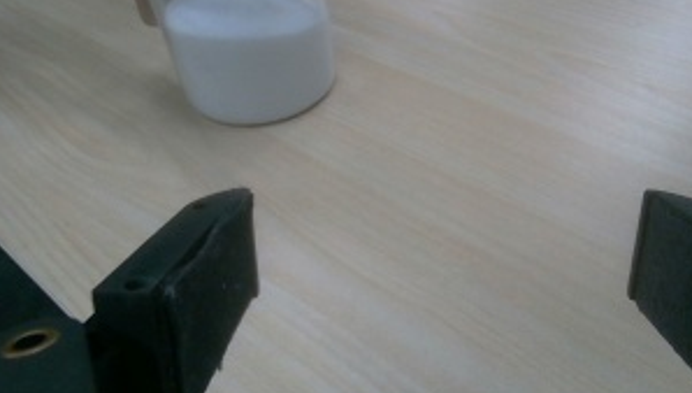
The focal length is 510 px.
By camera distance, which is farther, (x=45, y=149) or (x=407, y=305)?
(x=45, y=149)

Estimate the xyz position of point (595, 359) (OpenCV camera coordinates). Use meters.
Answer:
(0.080, 0.052, 0.156)

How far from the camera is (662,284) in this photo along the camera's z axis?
0.085 metres

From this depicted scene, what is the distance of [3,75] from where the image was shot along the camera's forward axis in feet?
1.020

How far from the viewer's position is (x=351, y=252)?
0.196 meters

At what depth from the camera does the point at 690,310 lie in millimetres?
78

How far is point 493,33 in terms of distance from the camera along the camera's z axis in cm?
29.7

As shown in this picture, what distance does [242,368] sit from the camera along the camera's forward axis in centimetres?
16.8

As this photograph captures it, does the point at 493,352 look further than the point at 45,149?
No

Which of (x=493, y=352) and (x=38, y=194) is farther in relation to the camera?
(x=38, y=194)

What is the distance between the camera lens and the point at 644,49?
0.893 ft

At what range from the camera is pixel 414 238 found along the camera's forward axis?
0.646 feet

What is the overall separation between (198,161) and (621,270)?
18.6 centimetres

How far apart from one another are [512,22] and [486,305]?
0.206 m

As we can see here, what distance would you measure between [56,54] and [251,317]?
239 millimetres

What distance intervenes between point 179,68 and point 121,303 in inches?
8.09

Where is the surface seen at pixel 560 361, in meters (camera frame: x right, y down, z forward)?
(0.069, 0.053, 0.157)

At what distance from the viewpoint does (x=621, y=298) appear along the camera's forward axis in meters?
0.169

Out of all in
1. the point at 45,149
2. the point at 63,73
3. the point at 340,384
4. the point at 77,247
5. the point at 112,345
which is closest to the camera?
the point at 112,345

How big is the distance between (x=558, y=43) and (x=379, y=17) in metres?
0.113

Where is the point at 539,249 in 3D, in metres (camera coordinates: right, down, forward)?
(0.074, 0.020, 0.187)

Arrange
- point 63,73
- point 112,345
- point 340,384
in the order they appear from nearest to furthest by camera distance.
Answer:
point 112,345 < point 340,384 < point 63,73
